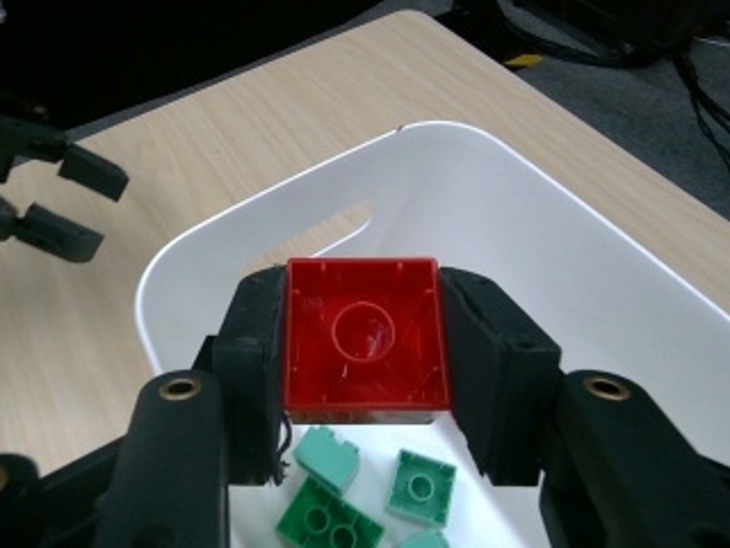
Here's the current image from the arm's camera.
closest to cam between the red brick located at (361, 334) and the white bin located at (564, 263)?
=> The red brick is in front.
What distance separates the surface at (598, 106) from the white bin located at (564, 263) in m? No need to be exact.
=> About 1.46 m, straight-line.
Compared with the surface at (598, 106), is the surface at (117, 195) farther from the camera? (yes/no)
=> No
